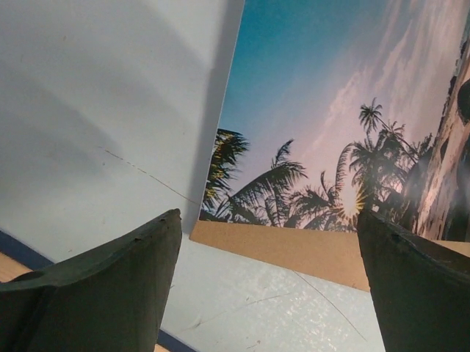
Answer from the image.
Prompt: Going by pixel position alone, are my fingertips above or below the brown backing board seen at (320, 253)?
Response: above

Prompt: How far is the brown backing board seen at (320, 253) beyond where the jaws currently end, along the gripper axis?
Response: about 2.4 cm

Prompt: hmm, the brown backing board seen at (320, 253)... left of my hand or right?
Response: right

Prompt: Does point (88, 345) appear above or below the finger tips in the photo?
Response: below

